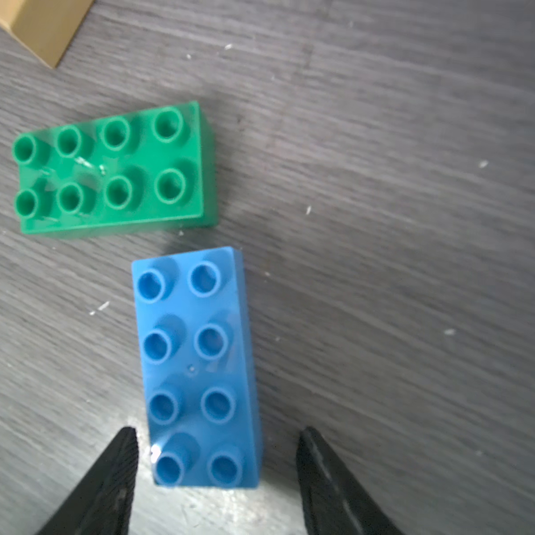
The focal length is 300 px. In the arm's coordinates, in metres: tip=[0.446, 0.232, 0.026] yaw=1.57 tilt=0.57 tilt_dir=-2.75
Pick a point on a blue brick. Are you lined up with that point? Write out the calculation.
Blue brick: pixel (189, 286)
Where the gripper would land: (224, 440)
Error right in the picture ~ -0.007 m
Error up in the picture ~ 0.046 m
Picture right, in the arm's axes = (cos(yaw), sin(yaw)) = (cos(1.57), sin(1.57)) = (0.001, 1.000)
Picture up, in the arm's axes = (-sin(yaw), cos(yaw)) = (-1.000, 0.001)
Move = error right * picture right + error up * picture up = -0.007 * (0.001, 1.000) + 0.046 * (-1.000, 0.001) = (-0.046, -0.007) m
New position = tip + move = (0.446, 0.232) + (-0.046, -0.007) = (0.400, 0.225) m
Length of the move = sqrt((-0.046)**2 + (-0.007)**2) = 0.047 m
Lined up (within 0.02 m)? 0.047 >= 0.02, so no
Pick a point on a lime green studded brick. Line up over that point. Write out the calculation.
Lime green studded brick: pixel (121, 173)
Where the gripper would land: (224, 440)
Error right in the picture ~ -0.030 m
Error up in the picture ~ 0.078 m
Picture right, in the arm's axes = (cos(yaw), sin(yaw)) = (cos(1.57), sin(1.57)) = (0.001, 1.000)
Picture up, in the arm's axes = (-sin(yaw), cos(yaw)) = (-1.000, 0.001)
Move = error right * picture right + error up * picture up = -0.030 * (0.001, 1.000) + 0.078 * (-1.000, 0.001) = (-0.078, -0.030) m
New position = tip + move = (0.446, 0.232) + (-0.078, -0.030) = (0.368, 0.202) m
Length of the move = sqrt((-0.078)**2 + (-0.030)**2) = 0.084 m
Lined up to begin with (within 0.02 m)? 0.084 >= 0.02, so no
